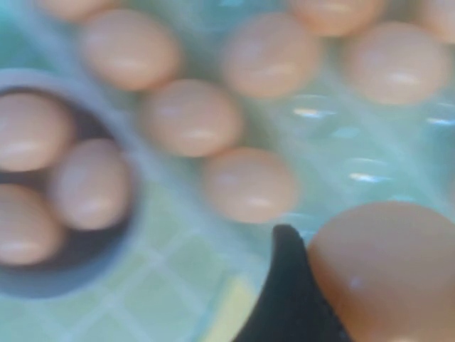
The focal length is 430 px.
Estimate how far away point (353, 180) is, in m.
0.262
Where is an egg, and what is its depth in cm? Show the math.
Position in the image: (271, 55)
Edge pixels: (241, 93), (299, 24)
Span in the image = sqrt((299 - 241)^2 + (93 - 24)^2) = 90 px
Real span ≈ 4.6 cm
Distance from the camera = focal length * real span / span in the image = 430 * 4.6 / 90 = 22.0 cm
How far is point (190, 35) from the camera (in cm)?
25.1
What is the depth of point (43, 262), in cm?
24.3
